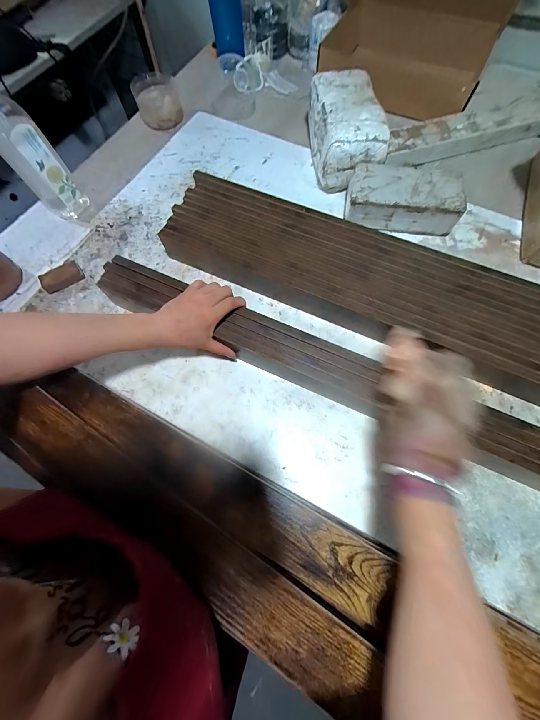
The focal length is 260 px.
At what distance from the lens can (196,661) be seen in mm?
192

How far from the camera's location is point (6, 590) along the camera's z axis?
0.514ft

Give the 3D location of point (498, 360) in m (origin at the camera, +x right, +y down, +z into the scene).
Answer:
(0.333, 0.001, 0.385)

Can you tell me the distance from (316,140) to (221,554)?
74.1 cm

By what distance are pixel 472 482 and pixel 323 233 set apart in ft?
1.505

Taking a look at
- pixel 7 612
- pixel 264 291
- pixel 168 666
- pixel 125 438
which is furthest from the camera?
pixel 264 291

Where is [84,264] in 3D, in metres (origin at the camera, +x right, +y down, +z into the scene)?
(-0.378, -0.195, 0.537)

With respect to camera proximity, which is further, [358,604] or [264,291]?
[264,291]

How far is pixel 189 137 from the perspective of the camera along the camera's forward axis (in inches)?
26.59

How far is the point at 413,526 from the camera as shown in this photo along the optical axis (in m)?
0.241

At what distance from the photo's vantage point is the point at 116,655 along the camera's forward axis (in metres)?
0.161

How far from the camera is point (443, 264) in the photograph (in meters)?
0.441

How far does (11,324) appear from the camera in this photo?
0.288 metres

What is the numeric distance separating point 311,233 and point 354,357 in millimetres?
246

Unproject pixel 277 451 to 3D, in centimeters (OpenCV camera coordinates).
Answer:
(1.2, 13.7, 39.8)

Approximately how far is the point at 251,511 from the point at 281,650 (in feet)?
0.372

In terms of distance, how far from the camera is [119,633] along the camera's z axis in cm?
17.2

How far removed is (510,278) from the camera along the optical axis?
43.1cm

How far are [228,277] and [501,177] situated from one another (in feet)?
2.181

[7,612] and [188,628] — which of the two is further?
[188,628]

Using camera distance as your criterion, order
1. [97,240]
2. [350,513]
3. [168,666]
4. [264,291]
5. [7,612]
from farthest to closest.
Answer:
[97,240] → [264,291] → [350,513] → [168,666] → [7,612]

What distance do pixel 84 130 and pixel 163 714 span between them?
7.455ft

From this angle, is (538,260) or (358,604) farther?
(538,260)
